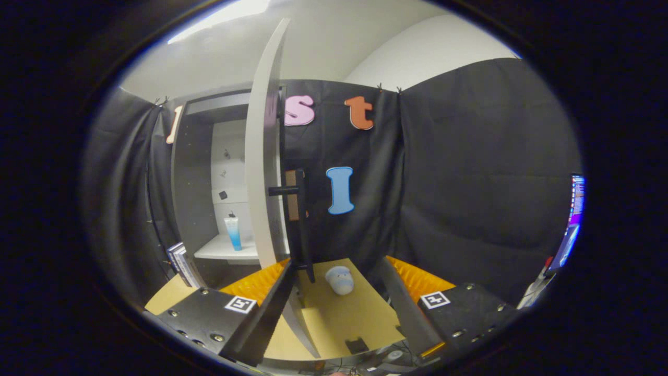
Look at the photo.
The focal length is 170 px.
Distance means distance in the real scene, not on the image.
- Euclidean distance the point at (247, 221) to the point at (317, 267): 503 mm
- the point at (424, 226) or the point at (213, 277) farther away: the point at (424, 226)
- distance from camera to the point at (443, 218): 795 mm
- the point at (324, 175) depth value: 938 mm
